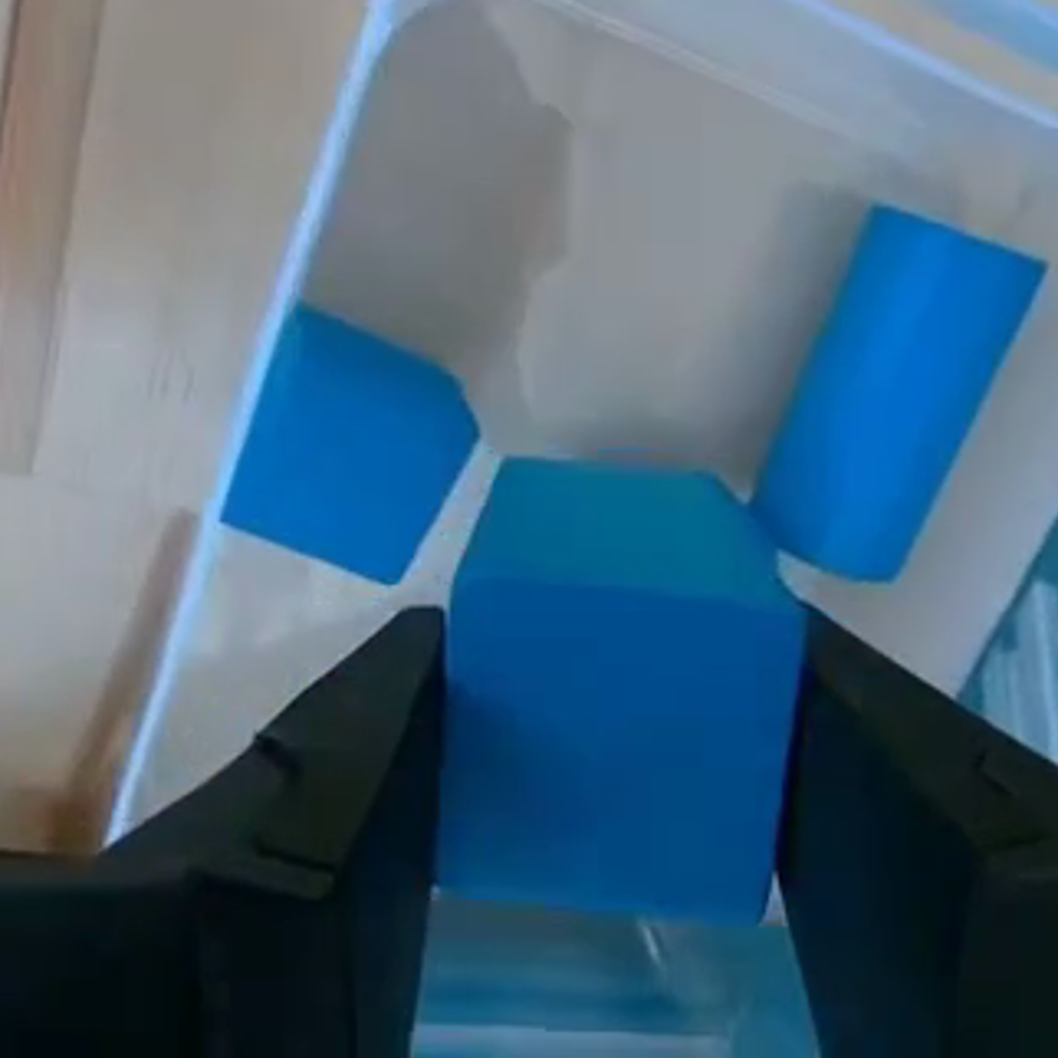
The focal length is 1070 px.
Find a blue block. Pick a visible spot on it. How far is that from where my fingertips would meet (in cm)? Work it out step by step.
Where the fingertips would meet: pixel (598, 662), depth ≈ 11.0 cm
Blue block: pixel (629, 619), depth ≈ 8.7 cm
Forward = object depth − fingertip depth = 8.7 − 11.0 = -2.3 cm
Right of the fingertips ≈ 0.0 cm
Down from the fingertips ≈ -0.7 cm
Distance = √(forward² + right² + down²) = √((-2.3)² + 0.0² + (-0.7)²) = 2.4 cm
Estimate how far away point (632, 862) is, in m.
0.090
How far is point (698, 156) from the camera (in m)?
0.187
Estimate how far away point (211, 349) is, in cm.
18.3
